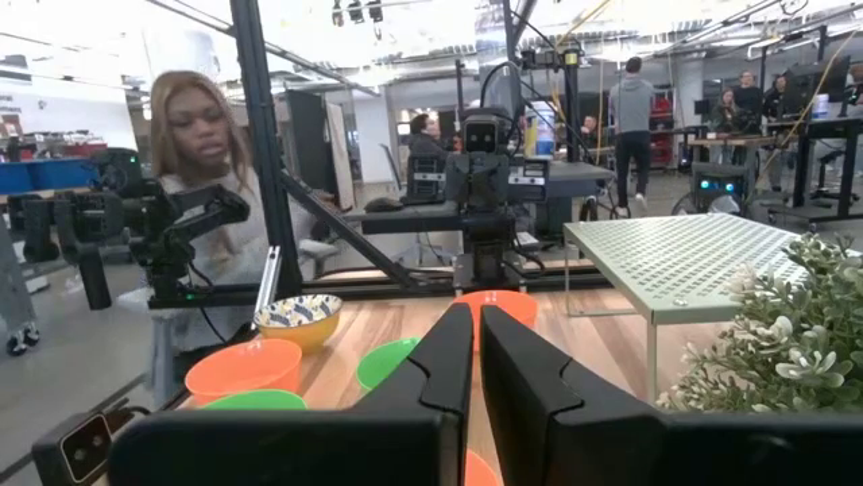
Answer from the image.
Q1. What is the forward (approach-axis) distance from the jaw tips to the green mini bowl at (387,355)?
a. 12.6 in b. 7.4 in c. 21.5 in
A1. a.

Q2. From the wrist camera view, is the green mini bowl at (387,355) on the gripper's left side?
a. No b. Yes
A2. b.

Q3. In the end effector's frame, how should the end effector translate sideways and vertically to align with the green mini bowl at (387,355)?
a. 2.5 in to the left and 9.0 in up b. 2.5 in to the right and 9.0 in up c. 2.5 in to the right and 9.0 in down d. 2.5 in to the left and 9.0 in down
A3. d.

